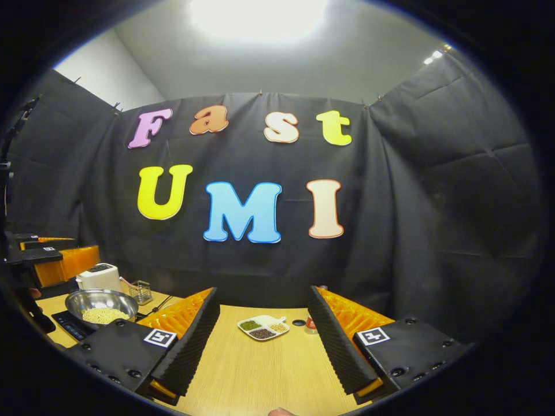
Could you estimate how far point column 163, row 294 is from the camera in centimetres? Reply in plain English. Approximately 67.3 centimetres.
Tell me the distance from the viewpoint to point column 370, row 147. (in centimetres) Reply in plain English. Point column 370, row 147 sits about 88.8 centimetres away.
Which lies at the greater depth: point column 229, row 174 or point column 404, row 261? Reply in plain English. I think point column 229, row 174.
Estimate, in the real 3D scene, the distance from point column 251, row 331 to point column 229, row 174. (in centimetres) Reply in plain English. Just about 75.6 centimetres.
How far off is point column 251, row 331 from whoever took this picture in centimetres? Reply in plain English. Approximately 50.1 centimetres.
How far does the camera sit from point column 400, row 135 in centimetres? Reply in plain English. The depth is 70.4 centimetres.
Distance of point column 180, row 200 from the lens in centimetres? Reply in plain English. Depth: 80.1 centimetres.
